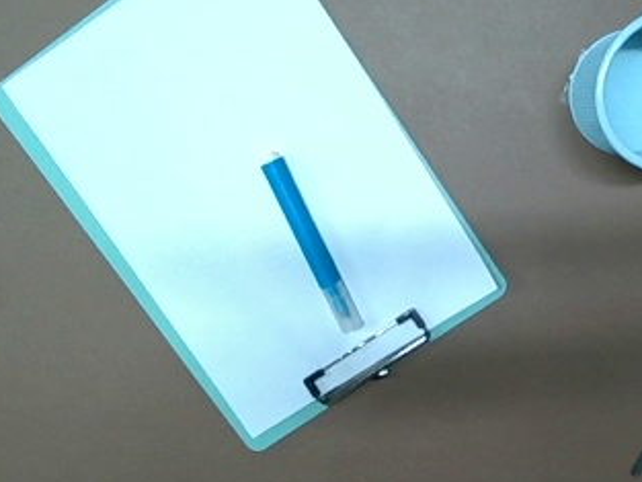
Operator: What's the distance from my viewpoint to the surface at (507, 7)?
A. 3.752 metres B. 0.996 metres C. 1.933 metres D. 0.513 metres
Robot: D. 0.513 metres
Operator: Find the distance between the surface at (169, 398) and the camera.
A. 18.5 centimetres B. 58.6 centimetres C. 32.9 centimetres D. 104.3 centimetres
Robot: B. 58.6 centimetres
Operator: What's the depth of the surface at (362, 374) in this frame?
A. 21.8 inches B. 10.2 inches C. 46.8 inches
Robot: A. 21.8 inches
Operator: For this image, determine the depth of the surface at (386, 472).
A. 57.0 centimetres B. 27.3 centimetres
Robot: A. 57.0 centimetres
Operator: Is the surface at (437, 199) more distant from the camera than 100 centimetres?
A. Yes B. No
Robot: B. No
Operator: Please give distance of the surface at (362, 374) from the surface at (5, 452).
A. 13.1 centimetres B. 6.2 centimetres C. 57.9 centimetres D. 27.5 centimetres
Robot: D. 27.5 centimetres
